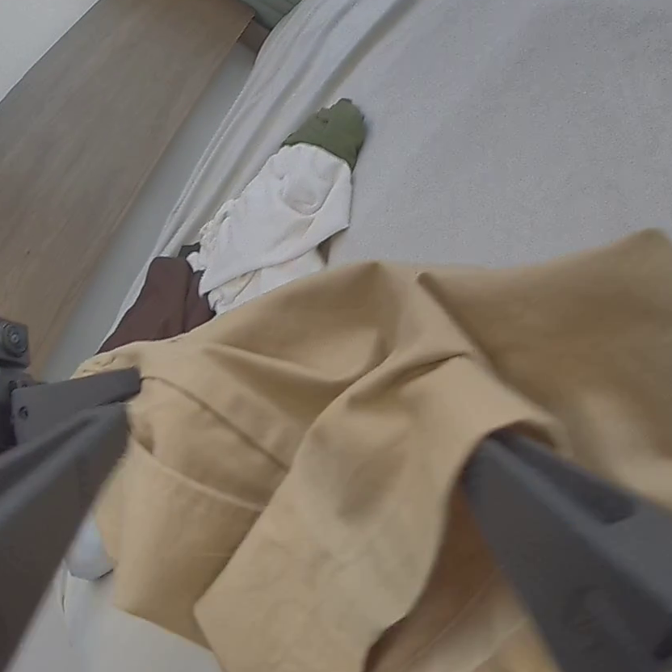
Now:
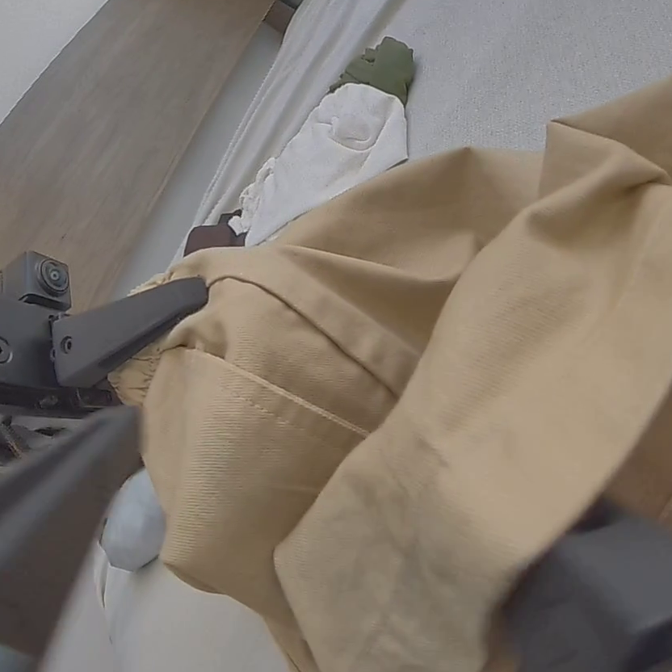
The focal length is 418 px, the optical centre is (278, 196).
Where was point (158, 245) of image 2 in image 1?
[120, 266]
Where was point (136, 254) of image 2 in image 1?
[98, 274]
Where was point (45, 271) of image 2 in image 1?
[6, 335]
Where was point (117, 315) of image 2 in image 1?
[66, 394]
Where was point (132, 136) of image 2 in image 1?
[100, 155]
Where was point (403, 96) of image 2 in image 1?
[352, 161]
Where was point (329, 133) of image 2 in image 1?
[279, 193]
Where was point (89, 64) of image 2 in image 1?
[61, 79]
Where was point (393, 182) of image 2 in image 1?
[312, 287]
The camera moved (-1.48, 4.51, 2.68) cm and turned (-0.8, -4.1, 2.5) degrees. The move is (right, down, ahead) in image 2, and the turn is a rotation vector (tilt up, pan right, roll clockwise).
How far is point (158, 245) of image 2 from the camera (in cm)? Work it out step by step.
In image 1: (120, 266)
Lens distortion: too large to triangulate
Estimated depth ≈ 90.3 cm
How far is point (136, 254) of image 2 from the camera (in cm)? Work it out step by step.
In image 1: (98, 274)
Lens distortion: too large to triangulate
Estimated depth ≈ 87.2 cm
